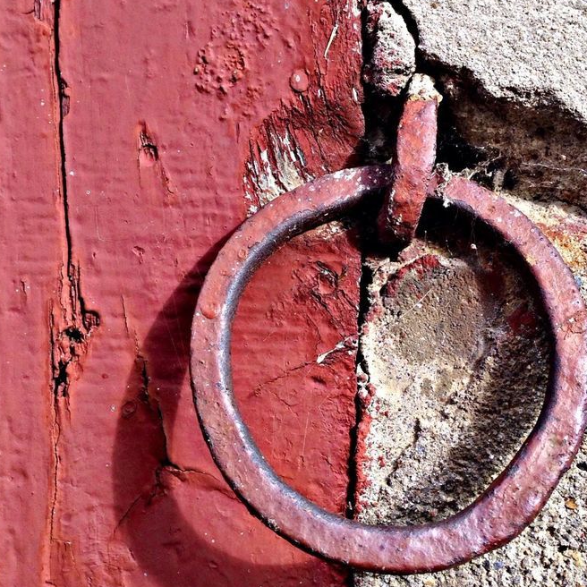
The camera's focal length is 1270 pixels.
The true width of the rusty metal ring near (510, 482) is 9.5 centimeters.
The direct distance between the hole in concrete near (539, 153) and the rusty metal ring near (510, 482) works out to 9.1 centimeters.
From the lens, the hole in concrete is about 33.6 centimeters away.
